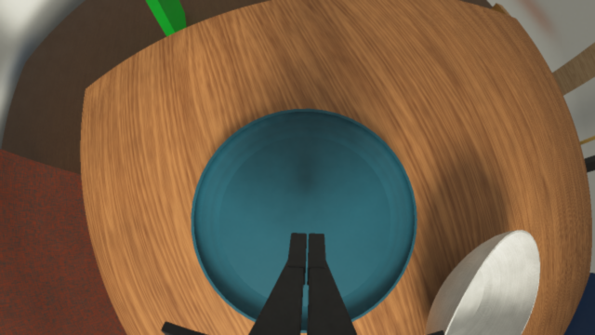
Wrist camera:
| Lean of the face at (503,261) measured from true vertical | 38° |
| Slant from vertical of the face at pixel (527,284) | 16° |
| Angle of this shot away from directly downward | 12° |
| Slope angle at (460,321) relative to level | 0° |
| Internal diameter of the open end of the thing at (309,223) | 17.4 cm |
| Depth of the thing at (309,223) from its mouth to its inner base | 1.1 cm |
